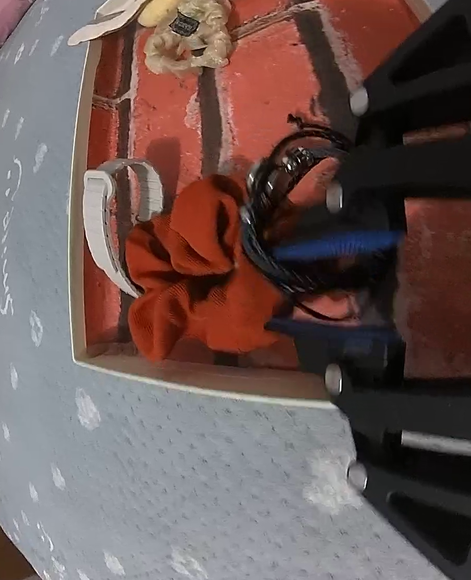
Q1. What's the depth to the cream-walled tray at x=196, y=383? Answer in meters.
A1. Around 0.140 metres

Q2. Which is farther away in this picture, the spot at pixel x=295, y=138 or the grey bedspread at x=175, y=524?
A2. The grey bedspread at x=175, y=524

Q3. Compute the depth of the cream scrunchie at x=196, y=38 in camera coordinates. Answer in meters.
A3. Around 0.155 metres

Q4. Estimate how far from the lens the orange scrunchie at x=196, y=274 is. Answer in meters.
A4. Around 0.143 metres

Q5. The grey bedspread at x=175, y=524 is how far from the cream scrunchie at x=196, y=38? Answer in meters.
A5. Around 0.335 metres

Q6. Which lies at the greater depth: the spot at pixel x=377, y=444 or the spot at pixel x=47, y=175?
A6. The spot at pixel x=47, y=175

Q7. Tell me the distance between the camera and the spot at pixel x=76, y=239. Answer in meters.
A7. Around 0.201 metres

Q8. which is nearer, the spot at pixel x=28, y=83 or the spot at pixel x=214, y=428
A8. The spot at pixel x=214, y=428

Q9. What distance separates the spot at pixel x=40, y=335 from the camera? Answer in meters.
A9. Around 0.298 metres

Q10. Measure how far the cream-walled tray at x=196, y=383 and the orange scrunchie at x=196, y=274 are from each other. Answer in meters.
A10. Around 0.049 metres

